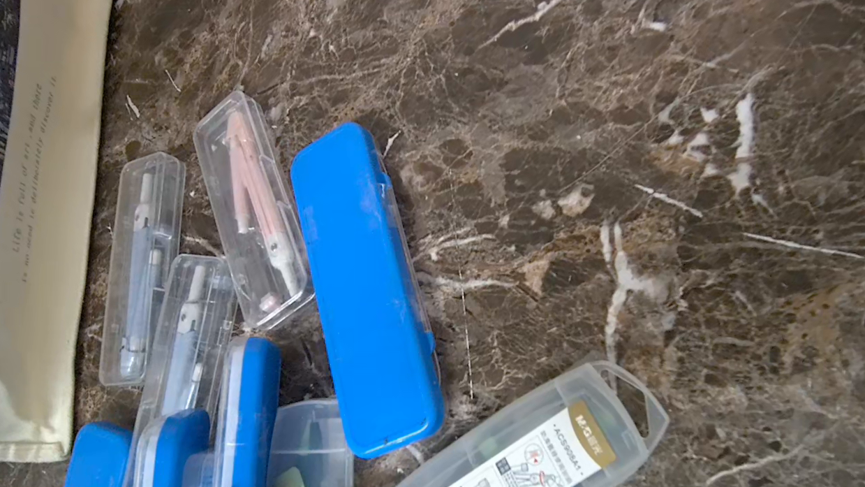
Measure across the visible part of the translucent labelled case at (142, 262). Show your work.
Real span ≈ 14.0 cm
Endpoints: (130, 385), (154, 153)
Span in the image = √((154 - 130)² + (385 - 153)²) = 233 px
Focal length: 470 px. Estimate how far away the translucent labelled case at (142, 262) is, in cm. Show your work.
Distance from the camera = focal length · real span / span in the image = 470 · 14.0 / 233 = 28.2 cm
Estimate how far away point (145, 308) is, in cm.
29.0
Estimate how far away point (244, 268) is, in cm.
26.6
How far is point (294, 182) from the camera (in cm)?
25.5
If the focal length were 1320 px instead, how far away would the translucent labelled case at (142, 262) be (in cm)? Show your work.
Distance from the camera = focal length · real span / span in the image = 1320 · 14.0 / 233 = 79.3 cm
